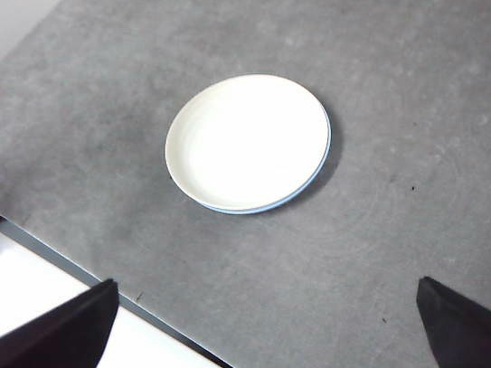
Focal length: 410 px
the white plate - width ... 20 centimeters.
